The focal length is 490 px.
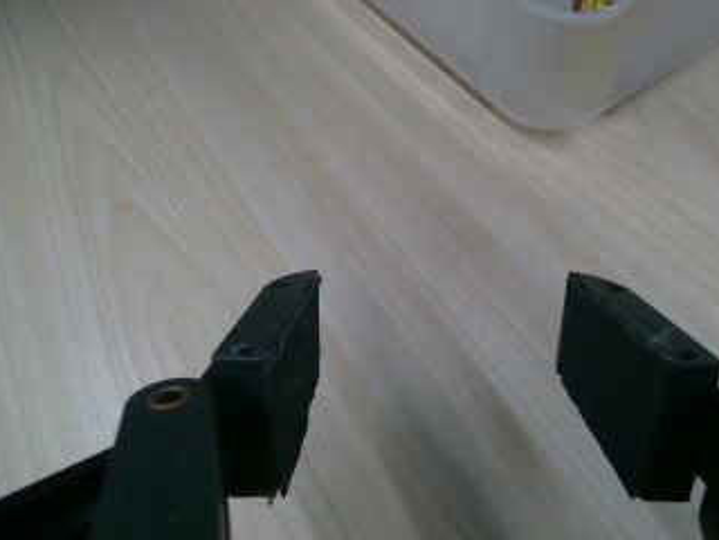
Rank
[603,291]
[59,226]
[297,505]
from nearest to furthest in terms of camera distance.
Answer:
[603,291]
[297,505]
[59,226]

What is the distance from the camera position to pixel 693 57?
7.06 inches

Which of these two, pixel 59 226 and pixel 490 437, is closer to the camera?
pixel 490 437

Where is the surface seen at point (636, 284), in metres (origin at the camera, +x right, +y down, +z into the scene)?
(0.082, 0.004, 0.139)

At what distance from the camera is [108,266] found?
0.16 meters

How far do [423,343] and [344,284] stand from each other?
0.099 feet

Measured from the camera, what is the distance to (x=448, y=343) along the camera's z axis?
0.14 meters

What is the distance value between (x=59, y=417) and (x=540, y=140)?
6.80 inches

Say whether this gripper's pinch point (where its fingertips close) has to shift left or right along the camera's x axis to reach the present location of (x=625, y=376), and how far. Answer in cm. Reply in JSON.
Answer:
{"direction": "right", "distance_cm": 2.4}

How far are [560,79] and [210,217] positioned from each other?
11.9 cm

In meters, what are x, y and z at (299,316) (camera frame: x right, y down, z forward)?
(-0.010, 0.007, 0.081)

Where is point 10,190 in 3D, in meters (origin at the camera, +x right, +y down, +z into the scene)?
(-0.126, -0.029, 0.184)

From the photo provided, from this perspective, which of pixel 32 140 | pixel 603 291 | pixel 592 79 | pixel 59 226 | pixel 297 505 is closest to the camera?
pixel 603 291

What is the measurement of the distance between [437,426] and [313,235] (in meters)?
0.07

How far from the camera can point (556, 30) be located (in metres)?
0.13

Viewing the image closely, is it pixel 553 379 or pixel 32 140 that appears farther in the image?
pixel 32 140

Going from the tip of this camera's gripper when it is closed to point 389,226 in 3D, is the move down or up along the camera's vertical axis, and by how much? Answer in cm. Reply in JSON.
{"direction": "up", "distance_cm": 2.1}

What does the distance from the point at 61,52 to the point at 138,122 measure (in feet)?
0.21

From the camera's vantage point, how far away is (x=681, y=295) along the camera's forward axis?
135mm

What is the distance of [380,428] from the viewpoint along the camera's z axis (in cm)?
12.7

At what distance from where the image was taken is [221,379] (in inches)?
2.69

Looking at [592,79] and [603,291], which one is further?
[592,79]

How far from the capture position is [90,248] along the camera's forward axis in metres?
0.17

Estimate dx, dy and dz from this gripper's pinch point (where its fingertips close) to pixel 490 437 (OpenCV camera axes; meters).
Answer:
(0.017, 0.036, 0.011)

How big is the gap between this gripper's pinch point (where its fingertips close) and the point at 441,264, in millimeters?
39

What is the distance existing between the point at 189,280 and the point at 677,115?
17.9 cm

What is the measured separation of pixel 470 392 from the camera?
12.9cm
